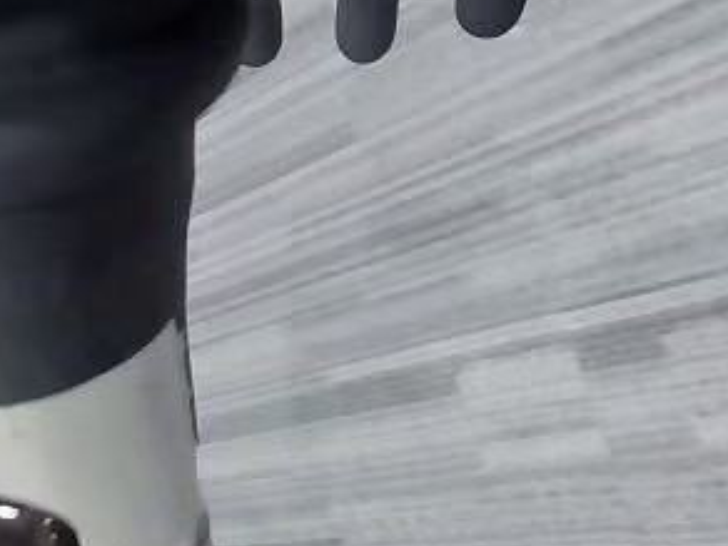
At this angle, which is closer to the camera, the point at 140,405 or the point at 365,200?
the point at 140,405

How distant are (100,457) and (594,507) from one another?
24.93 inches

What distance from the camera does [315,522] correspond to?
799 mm

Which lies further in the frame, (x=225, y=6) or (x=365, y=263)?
(x=365, y=263)

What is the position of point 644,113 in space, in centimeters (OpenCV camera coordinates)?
(21.5, -12.6, 60.3)

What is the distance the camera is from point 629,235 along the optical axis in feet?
2.018

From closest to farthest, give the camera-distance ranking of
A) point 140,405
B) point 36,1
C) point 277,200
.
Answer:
point 36,1 → point 140,405 → point 277,200

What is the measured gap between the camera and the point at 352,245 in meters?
0.756

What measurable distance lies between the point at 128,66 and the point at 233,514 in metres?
0.874

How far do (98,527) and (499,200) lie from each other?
0.622 meters

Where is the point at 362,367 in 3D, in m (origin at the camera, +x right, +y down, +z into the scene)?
(-0.004, 0.090, 0.756)

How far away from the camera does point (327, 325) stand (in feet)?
2.551

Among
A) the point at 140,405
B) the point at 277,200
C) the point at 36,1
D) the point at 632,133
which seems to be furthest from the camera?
the point at 277,200

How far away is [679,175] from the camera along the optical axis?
0.593 metres

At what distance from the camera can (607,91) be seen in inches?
24.22

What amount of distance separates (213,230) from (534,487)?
1.423ft

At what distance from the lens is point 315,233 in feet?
2.560

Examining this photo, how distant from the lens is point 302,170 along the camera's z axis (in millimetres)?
784

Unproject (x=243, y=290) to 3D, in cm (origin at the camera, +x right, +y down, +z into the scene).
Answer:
(-13.7, 1.8, 84.3)

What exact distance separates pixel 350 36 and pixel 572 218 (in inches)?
19.08

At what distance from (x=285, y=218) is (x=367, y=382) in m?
0.192

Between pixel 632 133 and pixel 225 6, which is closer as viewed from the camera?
pixel 225 6

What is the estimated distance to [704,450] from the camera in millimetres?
599
